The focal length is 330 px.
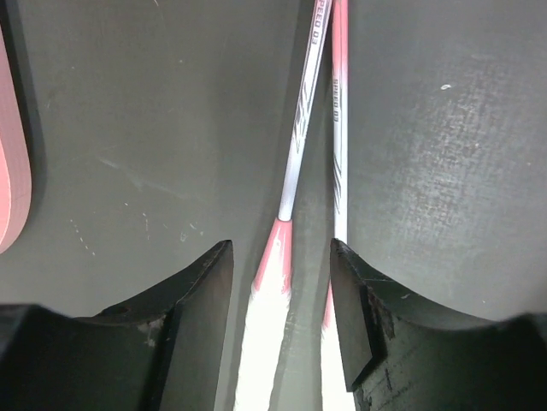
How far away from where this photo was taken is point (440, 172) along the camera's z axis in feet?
0.57

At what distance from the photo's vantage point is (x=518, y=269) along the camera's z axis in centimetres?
19.2

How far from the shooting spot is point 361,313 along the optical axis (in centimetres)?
8.7

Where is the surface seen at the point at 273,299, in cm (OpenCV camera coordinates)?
(-0.2, 5.4, 19.3)

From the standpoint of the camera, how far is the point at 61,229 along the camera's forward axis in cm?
21.8

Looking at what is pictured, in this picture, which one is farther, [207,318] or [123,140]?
[123,140]

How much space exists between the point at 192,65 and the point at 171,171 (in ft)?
0.20

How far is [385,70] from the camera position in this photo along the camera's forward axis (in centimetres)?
15.8

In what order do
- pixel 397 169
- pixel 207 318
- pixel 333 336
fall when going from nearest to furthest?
pixel 207 318
pixel 397 169
pixel 333 336

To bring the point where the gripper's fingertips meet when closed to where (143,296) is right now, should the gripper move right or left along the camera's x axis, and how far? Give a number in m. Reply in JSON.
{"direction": "left", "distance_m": 0.036}

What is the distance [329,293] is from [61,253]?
18.3 centimetres

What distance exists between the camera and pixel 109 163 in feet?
0.64

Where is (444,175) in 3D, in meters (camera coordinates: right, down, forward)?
(0.088, -0.016, 0.175)

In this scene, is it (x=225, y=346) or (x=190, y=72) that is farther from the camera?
(x=225, y=346)

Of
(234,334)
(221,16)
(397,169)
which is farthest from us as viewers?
(234,334)

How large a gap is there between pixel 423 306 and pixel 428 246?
0.13 m

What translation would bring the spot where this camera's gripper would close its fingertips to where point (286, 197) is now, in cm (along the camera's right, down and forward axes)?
(0.4, -2.4, 2.7)

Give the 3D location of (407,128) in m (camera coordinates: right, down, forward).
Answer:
(0.065, -0.039, 0.168)

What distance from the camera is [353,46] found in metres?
0.15

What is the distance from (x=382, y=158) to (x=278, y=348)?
0.444 ft

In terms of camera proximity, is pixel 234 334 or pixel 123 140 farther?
pixel 234 334

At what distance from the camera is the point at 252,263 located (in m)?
0.21

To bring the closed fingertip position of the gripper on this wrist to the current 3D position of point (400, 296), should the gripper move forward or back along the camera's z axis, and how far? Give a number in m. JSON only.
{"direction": "back", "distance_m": 0.065}

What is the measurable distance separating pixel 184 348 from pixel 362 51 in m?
0.14

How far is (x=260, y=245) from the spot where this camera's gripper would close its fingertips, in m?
0.06

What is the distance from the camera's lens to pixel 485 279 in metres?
0.20

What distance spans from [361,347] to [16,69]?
21.6cm
